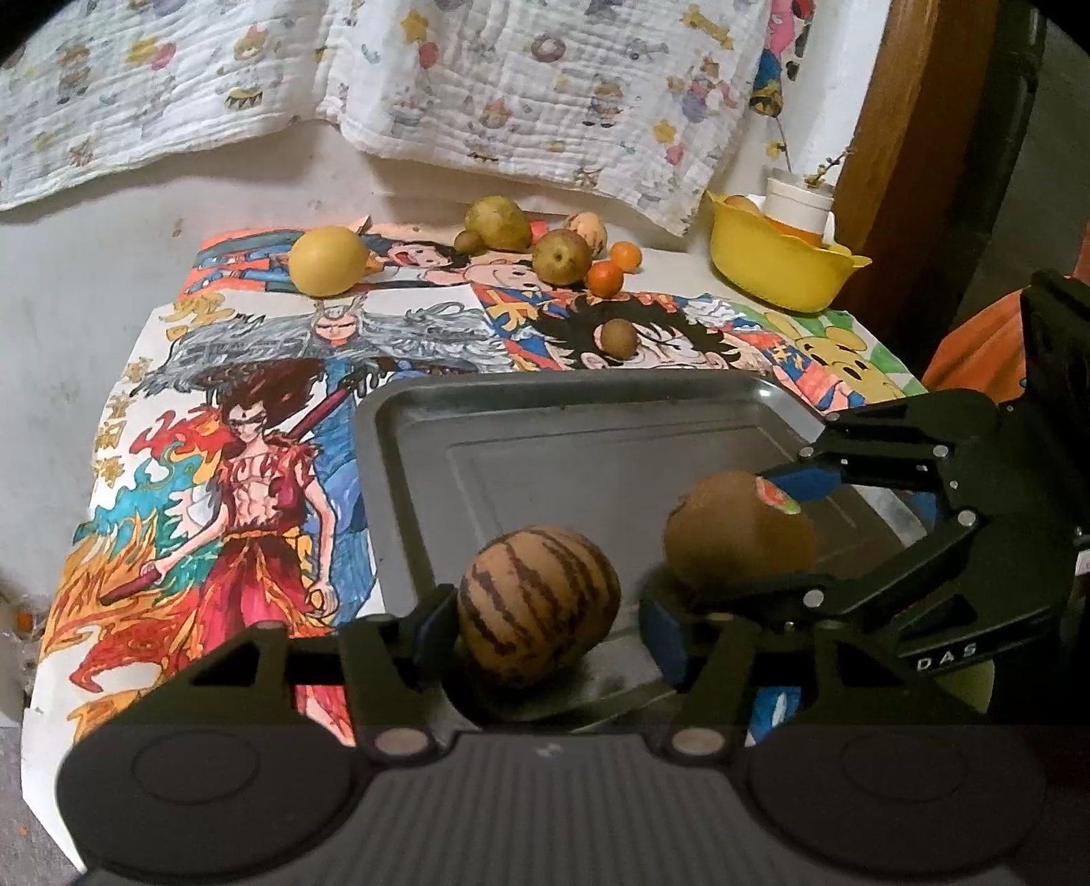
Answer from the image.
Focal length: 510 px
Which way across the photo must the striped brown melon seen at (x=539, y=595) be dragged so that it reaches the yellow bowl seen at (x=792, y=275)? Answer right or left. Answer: Right
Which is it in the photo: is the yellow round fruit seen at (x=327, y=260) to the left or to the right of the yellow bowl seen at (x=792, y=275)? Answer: Left
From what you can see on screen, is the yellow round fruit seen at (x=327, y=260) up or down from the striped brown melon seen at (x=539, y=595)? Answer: Up
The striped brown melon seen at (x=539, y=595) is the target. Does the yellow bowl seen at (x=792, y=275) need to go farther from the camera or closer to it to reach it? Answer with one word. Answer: Closer
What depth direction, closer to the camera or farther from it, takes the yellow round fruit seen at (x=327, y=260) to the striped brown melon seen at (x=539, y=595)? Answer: Closer
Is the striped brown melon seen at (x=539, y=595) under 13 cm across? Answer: Yes
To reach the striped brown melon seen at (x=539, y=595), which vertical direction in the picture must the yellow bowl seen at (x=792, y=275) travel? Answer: Down
